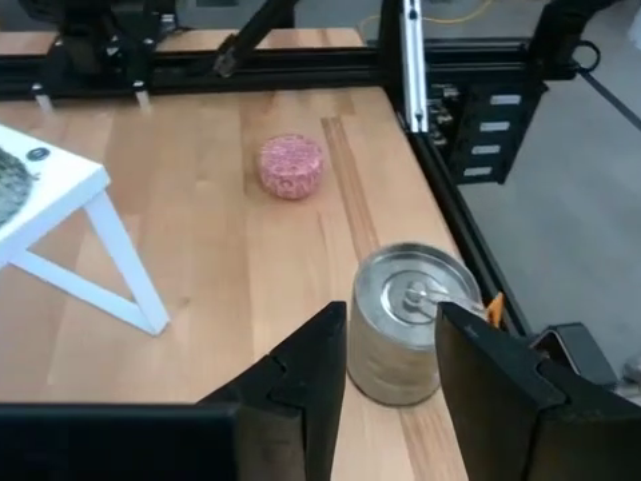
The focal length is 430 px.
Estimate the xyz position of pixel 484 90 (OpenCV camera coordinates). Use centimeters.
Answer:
(23.2, -21.3, 59.7)

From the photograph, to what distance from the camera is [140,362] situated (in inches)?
12.48

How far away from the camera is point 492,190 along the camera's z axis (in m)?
1.69

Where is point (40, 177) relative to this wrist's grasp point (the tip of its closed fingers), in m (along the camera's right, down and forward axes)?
(-0.150, -0.050, 0.105)

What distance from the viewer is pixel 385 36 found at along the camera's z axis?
1.756ft

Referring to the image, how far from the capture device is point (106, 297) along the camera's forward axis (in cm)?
35.1

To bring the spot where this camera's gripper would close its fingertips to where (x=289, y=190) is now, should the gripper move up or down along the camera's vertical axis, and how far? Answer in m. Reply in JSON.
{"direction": "up", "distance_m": 0.067}

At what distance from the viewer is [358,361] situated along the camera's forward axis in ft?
0.93

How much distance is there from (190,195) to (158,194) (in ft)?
0.10

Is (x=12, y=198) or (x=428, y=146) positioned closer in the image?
(x=12, y=198)

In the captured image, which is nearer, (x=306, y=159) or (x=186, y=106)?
(x=306, y=159)

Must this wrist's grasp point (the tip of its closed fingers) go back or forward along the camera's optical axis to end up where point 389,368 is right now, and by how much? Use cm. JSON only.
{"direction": "forward", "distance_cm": 15.4}

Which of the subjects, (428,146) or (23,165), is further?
(428,146)

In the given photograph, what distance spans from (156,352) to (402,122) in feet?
1.24

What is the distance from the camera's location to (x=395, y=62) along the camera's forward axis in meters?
0.54

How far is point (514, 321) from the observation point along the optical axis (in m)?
0.34

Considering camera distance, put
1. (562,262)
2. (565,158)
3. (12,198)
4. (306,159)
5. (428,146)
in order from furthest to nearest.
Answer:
(565,158)
(562,262)
(428,146)
(306,159)
(12,198)

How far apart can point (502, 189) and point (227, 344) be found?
1615mm

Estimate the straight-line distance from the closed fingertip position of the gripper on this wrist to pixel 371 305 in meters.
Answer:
0.15

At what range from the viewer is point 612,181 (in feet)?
5.77

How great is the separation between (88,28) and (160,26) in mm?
162

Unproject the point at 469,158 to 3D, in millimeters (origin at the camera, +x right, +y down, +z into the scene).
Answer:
(239, -131, 678)

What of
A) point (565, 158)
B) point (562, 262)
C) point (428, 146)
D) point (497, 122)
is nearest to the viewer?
point (428, 146)

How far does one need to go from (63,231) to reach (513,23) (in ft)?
10.47

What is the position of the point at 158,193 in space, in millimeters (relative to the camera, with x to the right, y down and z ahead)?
(-157, -46, 433)

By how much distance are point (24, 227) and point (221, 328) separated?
16.6cm

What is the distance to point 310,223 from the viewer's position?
0.41 meters
